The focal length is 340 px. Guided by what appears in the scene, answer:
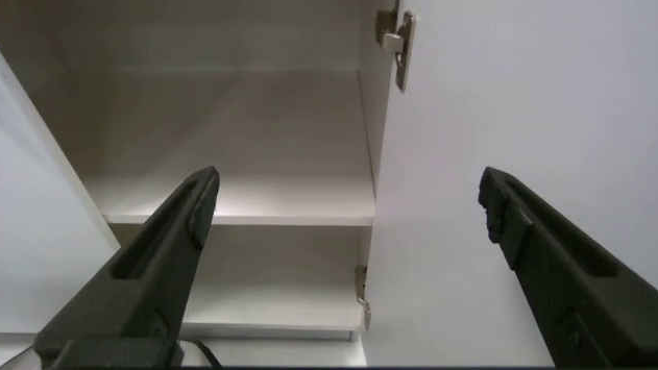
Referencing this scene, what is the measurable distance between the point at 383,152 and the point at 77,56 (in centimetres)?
74.1

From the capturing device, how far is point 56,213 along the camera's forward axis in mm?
418

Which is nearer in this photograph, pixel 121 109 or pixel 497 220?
pixel 497 220

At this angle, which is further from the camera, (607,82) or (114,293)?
(607,82)

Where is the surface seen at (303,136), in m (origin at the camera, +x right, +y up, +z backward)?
(-0.044, 0.082, -0.577)

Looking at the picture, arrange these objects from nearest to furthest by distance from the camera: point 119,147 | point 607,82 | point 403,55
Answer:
point 607,82
point 403,55
point 119,147

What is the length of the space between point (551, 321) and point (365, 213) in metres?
0.359

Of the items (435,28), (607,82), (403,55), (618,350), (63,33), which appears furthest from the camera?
(63,33)

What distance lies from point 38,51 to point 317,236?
67.5cm

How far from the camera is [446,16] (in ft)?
0.646

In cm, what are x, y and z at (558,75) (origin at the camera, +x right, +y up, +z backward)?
(8.1, 3.9, -12.0)

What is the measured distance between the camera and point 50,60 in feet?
2.309

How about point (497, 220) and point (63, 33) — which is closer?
point (497, 220)

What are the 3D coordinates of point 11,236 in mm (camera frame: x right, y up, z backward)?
(-427, -69, -451)

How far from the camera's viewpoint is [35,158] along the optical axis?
1.184ft

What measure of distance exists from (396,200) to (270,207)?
0.187 m

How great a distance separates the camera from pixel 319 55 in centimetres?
73.1

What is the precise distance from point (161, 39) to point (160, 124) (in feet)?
0.749

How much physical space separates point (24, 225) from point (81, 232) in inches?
2.79

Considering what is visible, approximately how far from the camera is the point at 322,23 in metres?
0.684

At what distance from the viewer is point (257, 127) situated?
0.599m

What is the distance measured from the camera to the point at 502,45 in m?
0.149

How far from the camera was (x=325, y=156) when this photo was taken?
1.752ft
